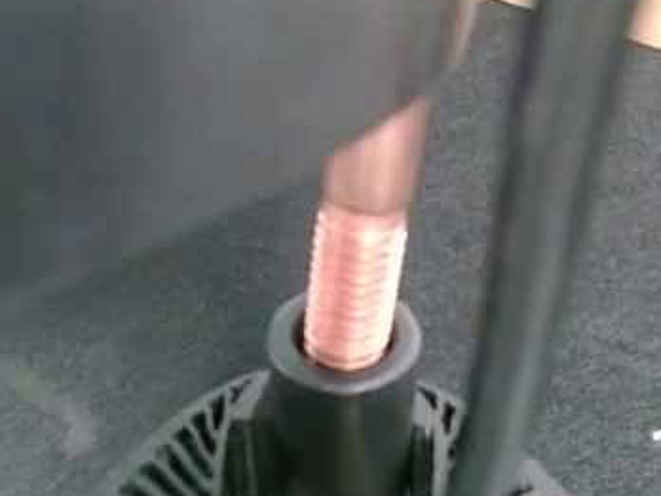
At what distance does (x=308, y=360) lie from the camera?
10.9 centimetres

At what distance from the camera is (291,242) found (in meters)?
0.231

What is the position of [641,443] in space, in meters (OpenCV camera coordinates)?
(0.069, 0.044, 0.186)

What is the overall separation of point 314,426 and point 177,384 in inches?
4.17

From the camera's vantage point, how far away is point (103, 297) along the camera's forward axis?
23.1 centimetres

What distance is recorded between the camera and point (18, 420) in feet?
0.693

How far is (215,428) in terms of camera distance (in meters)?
0.115

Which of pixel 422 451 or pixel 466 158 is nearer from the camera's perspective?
pixel 422 451

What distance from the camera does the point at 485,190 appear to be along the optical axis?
23.6cm

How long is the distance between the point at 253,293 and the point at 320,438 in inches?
4.48

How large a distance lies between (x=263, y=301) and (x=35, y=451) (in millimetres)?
64

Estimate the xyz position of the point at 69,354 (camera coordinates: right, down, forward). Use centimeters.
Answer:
(-6.6, 2.7, 22.1)

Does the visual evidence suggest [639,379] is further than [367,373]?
Yes

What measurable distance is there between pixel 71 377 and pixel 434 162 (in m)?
0.112

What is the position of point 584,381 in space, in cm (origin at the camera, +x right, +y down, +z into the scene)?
(6.0, 3.1, 19.8)

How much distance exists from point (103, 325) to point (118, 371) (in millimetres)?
16

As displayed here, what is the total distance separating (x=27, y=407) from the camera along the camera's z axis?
0.213m

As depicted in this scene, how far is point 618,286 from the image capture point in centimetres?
21.3

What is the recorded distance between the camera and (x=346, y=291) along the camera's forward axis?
0.102 meters

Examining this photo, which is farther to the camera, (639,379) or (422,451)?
(639,379)

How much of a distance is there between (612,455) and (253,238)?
108 mm
